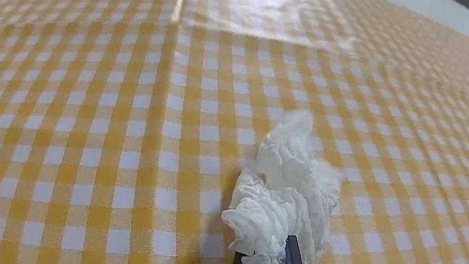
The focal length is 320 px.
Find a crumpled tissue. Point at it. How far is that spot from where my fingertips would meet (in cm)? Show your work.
Where the fingertips would meet: at (262, 256), depth ≈ 13.1 cm
Crumpled tissue: at (284, 191), depth ≈ 13.8 cm
Forward = object depth - fingertip depth = 13.8 - 13.1 = 0.7 cm
Right of the fingertips ≈ 1.0 cm
Down from the fingertips ≈ -2.7 cm
Total distance = sqrt(forward^2 + right^2 + down^2) = sqrt(0.7^2 + 1.0^2 + (-2.7)^2) = 3.0 cm
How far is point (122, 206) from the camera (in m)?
0.138
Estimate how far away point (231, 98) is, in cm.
20.0
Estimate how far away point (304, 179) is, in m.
0.141
